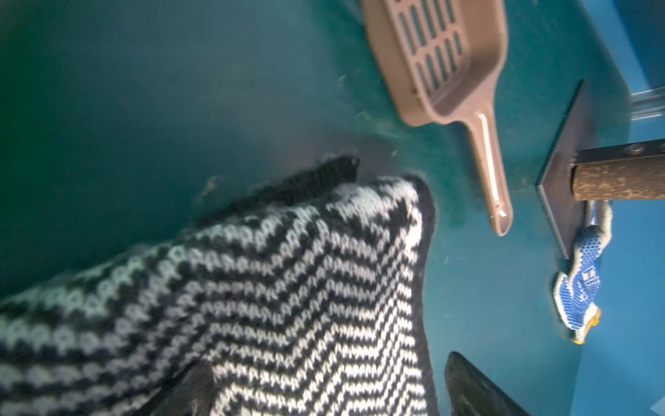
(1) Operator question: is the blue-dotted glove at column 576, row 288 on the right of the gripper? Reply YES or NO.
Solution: YES.
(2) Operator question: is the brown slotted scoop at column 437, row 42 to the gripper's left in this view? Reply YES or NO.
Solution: NO.
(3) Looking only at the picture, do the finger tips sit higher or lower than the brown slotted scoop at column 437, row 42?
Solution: Lower.
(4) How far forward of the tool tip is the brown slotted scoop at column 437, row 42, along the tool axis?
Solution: 0.089 m.
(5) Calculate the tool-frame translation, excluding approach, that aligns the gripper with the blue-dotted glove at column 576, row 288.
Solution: 0.329 m right, then 0.129 m down.
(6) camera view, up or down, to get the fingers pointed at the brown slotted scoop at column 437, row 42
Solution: Up.
